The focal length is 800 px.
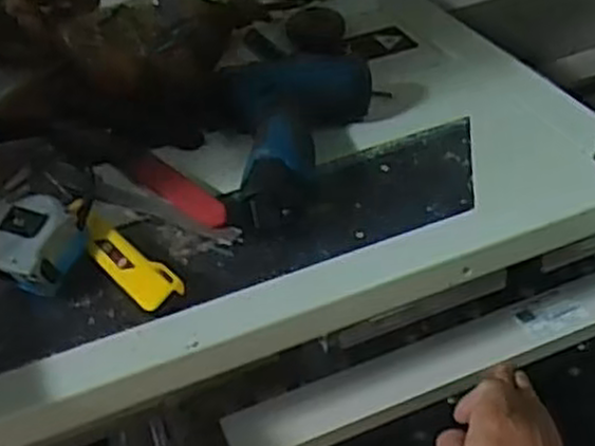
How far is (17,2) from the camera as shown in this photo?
32.28 inches

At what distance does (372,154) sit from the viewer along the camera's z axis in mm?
688

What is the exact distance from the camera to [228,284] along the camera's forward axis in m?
0.57

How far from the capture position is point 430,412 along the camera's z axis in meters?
0.62

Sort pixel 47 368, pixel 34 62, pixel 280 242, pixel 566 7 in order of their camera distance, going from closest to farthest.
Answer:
pixel 47 368 < pixel 280 242 < pixel 34 62 < pixel 566 7

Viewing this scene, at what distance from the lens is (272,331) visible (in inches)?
21.72

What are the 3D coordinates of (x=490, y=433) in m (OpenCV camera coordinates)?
(0.127, 0.139, 0.527)

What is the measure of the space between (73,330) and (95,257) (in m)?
0.06

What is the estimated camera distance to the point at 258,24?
88.4 cm

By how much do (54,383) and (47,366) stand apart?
1.2 centimetres

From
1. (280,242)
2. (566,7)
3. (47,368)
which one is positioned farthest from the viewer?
(566,7)

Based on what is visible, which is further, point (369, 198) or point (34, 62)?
point (34, 62)

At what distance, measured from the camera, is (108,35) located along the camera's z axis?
2.567 ft

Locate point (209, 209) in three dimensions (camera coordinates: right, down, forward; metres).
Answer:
(-0.068, -0.010, 0.622)

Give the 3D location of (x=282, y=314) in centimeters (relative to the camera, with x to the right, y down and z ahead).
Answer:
(-1.0, 6.3, 55.6)

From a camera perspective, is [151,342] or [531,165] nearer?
[151,342]

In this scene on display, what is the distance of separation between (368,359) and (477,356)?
0.09 meters

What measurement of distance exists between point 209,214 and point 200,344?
0.403 feet

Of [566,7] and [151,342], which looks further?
[566,7]

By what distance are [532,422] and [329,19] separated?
483mm

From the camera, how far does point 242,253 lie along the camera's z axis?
599mm

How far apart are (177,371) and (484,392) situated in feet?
0.71

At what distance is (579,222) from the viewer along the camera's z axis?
2.008 feet
